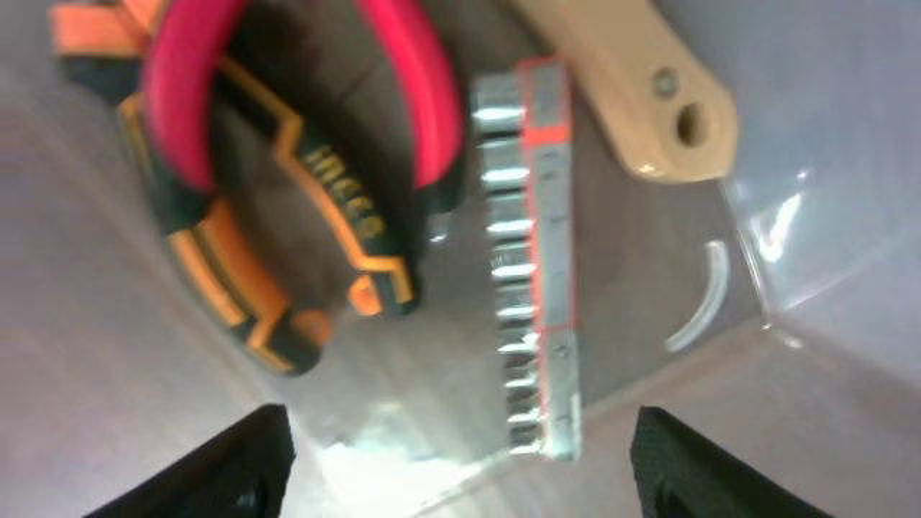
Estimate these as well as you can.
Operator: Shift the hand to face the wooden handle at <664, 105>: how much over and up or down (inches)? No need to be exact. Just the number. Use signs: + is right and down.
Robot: (2, -2)
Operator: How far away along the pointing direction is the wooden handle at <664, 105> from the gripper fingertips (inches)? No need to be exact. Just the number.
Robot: 2
